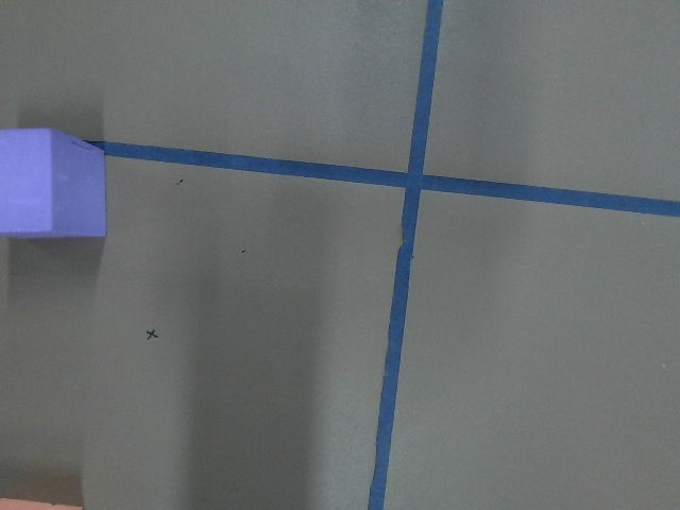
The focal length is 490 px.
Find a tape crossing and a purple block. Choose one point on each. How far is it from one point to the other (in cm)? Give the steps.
Tape crossing: at (411, 184), depth: about 33.2 cm
Purple block: at (51, 182), depth: about 28.0 cm
Offset in the image plane: about 21.3 cm
Depth offset = 33.2 - 28.0 = 5.2 cm
Straight-line distance = sqrt(offset in the image plane^2 + depth offset^2) = sqrt(21.3^2 + 5.2^2) = 21.9 cm
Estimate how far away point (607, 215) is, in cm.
32.6
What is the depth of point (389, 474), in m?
0.33
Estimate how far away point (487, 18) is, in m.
0.33
